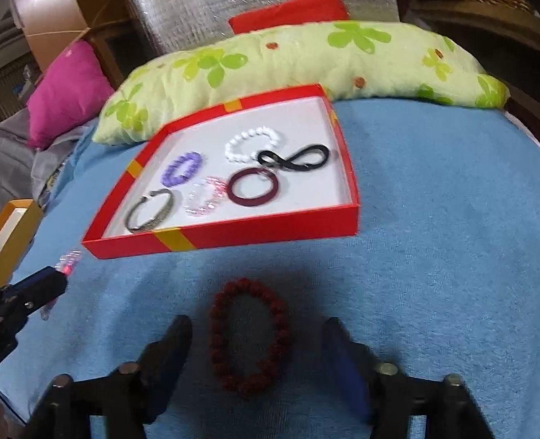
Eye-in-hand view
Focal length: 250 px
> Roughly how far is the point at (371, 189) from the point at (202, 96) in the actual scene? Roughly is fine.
It's about 32 cm.
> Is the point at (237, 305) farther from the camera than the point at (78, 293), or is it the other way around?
The point at (78, 293) is deeper.
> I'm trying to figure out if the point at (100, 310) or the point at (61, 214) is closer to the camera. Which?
The point at (100, 310), it seems.
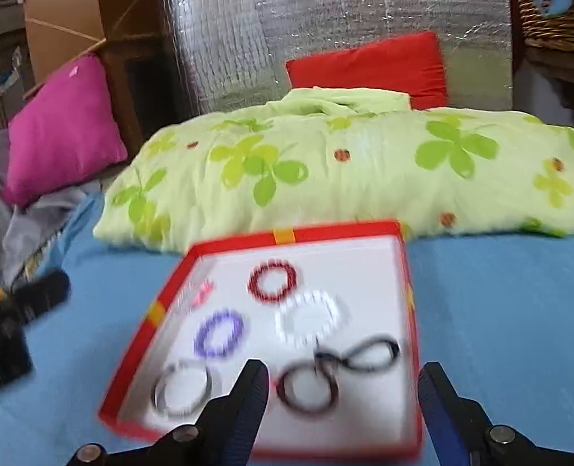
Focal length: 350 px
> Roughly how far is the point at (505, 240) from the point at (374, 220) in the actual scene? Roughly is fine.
It's about 17 cm.
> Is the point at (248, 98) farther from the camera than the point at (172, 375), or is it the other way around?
The point at (248, 98) is deeper.
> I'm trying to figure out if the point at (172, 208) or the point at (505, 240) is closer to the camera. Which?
The point at (505, 240), it seems.
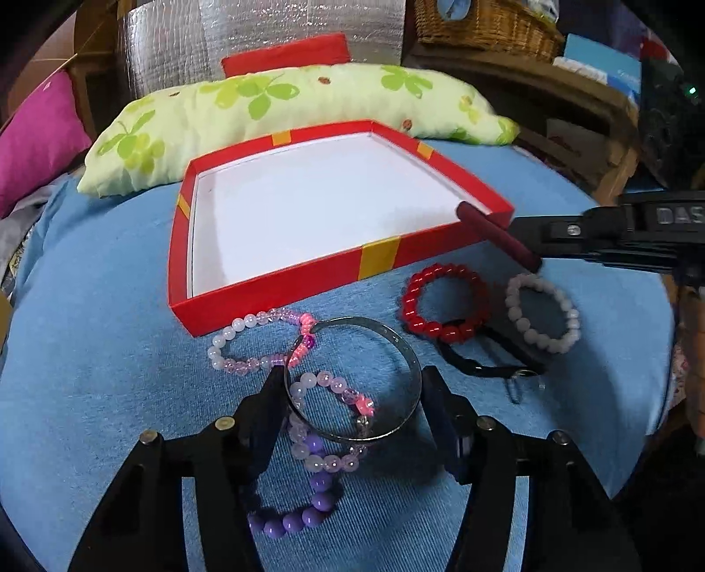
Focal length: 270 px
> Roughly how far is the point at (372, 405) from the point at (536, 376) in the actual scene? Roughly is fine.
It's about 10 cm.
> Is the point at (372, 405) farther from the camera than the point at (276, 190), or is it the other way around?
The point at (276, 190) is deeper.
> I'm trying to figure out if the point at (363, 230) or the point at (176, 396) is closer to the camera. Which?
The point at (176, 396), it seems.
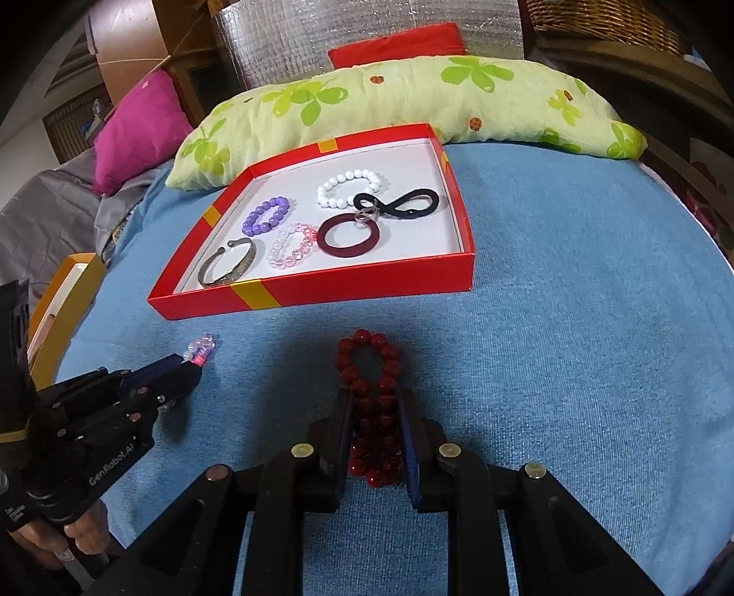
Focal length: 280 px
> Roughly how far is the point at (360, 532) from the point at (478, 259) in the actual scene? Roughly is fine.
It's about 17 cm.
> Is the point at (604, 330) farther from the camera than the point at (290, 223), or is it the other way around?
The point at (290, 223) is deeper.
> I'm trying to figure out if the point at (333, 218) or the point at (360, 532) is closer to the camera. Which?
The point at (360, 532), it seems.
